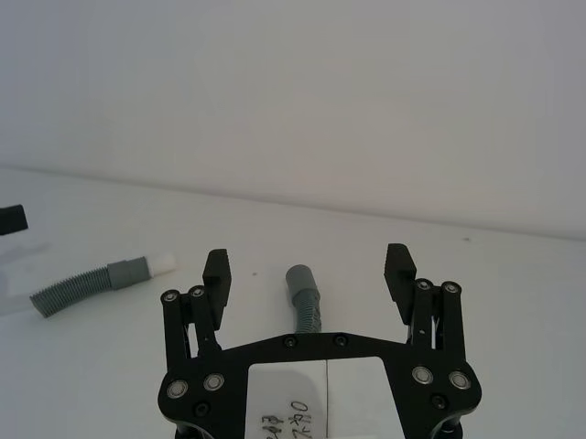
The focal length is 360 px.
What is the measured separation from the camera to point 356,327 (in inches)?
12.75

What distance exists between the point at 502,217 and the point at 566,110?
0.14 metres

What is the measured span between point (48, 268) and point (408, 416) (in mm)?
394

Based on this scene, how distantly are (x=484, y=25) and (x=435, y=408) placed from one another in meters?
0.36

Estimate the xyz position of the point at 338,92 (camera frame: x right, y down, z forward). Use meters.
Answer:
(0.048, -0.140, 0.398)

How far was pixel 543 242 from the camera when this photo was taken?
0.44 m

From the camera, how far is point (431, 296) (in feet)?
0.47

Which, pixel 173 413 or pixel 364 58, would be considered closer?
pixel 173 413

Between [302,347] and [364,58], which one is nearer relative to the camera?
[302,347]

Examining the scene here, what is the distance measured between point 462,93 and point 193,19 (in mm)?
297

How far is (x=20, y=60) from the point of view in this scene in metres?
0.45

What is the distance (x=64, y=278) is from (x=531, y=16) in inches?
20.18

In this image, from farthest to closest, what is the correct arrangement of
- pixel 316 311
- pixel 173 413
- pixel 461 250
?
pixel 461 250
pixel 316 311
pixel 173 413

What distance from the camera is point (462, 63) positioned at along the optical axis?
358 millimetres

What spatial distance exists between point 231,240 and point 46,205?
258mm

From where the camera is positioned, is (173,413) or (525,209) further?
(525,209)

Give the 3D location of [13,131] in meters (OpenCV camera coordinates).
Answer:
(-0.405, -0.127, 0.512)

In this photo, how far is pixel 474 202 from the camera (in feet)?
1.45

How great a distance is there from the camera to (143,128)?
47.5cm

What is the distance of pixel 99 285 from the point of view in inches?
13.47

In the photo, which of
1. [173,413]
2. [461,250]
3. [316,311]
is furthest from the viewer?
[461,250]

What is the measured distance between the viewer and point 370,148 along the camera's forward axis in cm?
42.8

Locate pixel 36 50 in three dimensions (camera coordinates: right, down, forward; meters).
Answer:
(-0.319, -0.208, 0.439)
